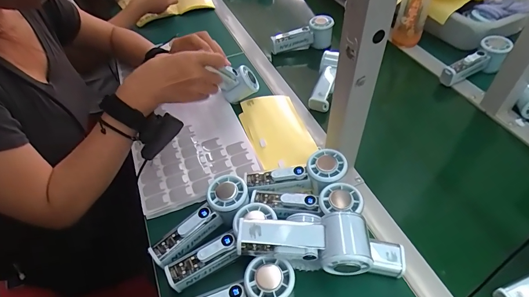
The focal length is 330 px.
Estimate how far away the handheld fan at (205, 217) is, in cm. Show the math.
Endpoints: (243, 179), (159, 266)
True size ≈ 16.4 cm
Size in pixels = √((243 - 159)² + (266 - 179)²) = 121 px
Depth = focal length × true size / size in pixels = 330 × 16.4 / 121 = 44.7 cm
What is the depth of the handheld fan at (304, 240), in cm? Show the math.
Endpoints: (236, 243), (369, 243)
True size ≈ 15.5 cm
Size in pixels = 369 - 236 = 133 px
Depth = focal length × true size / size in pixels = 330 × 15.5 / 133 = 38.5 cm
